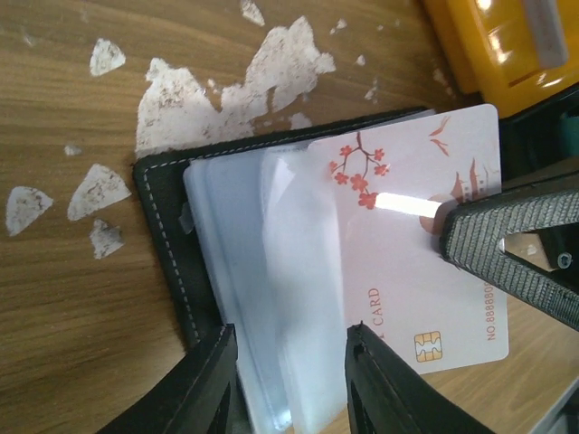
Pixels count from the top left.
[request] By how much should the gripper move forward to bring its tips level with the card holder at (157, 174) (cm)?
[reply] 2.8 cm
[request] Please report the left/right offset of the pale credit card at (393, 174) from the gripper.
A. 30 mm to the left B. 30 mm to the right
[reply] B
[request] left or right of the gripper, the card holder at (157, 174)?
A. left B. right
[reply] A
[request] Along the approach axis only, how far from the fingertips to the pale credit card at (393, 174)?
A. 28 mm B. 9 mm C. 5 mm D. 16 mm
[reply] A
